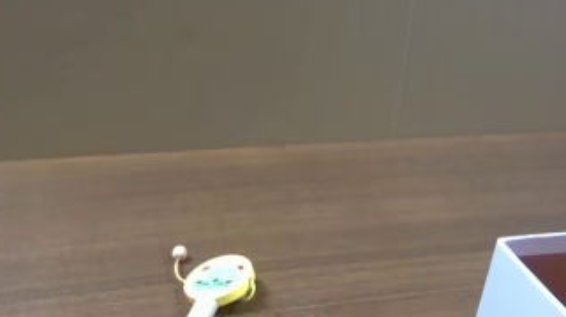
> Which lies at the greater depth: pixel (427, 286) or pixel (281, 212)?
pixel (281, 212)
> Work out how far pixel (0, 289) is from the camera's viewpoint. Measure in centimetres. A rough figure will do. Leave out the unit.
39
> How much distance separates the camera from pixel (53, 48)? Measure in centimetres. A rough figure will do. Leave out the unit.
56
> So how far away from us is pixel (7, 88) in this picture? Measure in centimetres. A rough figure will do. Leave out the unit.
56
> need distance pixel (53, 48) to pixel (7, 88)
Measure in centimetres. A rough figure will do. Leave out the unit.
6
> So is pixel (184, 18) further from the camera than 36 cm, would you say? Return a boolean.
True
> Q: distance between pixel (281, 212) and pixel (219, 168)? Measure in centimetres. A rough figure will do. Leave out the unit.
11
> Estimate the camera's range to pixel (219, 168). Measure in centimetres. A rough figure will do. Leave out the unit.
59
